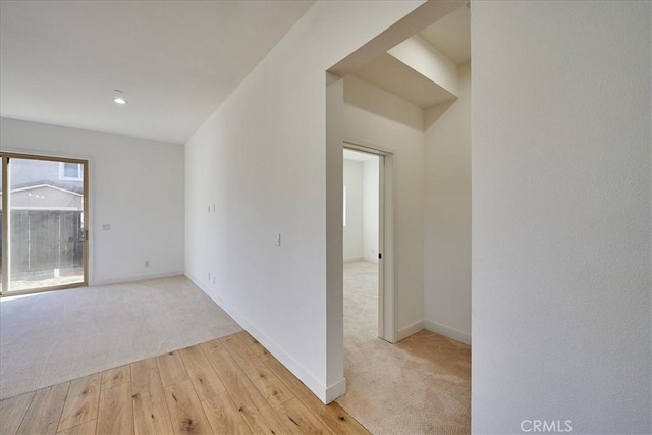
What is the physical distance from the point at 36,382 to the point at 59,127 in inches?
172

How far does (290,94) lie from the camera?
2.20 metres

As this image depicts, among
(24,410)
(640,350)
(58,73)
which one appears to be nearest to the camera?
(640,350)

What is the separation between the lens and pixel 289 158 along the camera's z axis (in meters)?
2.20

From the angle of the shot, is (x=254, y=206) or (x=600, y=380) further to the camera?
(x=254, y=206)

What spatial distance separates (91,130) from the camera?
4.79 m

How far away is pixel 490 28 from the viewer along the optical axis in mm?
1062

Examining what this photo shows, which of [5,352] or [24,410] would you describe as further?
[5,352]

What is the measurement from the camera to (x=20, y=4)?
6.11 ft

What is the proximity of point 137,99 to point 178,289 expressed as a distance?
3.02 metres

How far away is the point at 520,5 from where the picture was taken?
0.99 meters

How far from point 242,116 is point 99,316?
315cm

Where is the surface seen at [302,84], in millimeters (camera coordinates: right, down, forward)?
(-186, -1038, 2064)

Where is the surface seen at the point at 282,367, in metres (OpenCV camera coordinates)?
(-0.37, 1.29, 2.28)

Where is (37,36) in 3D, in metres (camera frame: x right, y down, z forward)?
(-2.39, -1.50, 2.20)

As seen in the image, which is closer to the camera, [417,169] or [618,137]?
[618,137]

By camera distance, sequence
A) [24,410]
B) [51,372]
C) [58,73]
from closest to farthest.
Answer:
1. [24,410]
2. [51,372]
3. [58,73]

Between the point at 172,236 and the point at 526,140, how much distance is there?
243 inches

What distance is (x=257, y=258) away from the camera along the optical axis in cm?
273

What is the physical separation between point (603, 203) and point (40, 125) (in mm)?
6761

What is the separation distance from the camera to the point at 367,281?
17.4ft

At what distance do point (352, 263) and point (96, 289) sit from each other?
17.8ft

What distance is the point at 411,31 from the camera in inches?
57.3
